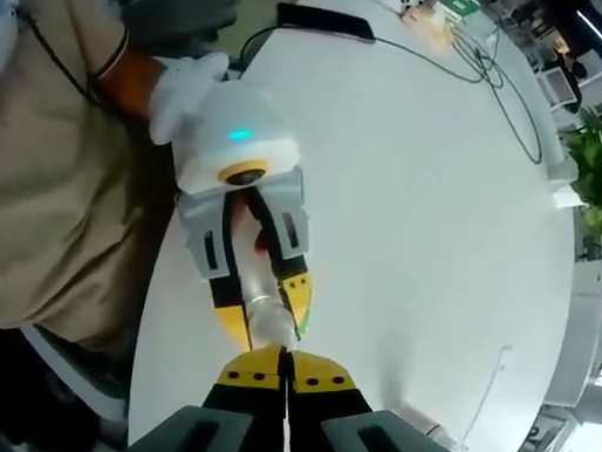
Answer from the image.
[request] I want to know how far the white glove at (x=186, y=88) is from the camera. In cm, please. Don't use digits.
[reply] Ten centimetres.
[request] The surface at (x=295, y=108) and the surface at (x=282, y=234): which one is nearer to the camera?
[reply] The surface at (x=282, y=234).
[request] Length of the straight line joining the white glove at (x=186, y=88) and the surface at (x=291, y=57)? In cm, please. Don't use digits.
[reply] Twenty-four centimetres.
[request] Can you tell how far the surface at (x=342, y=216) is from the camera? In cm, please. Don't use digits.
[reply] Twenty-six centimetres.
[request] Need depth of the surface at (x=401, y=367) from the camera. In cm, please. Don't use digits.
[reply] Twenty-five centimetres.
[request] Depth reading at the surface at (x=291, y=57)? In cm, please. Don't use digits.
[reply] Twenty-eight centimetres.
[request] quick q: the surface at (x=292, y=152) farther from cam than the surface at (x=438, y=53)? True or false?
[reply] False.
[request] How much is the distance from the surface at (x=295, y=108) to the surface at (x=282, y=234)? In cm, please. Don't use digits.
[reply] Seventeen centimetres.
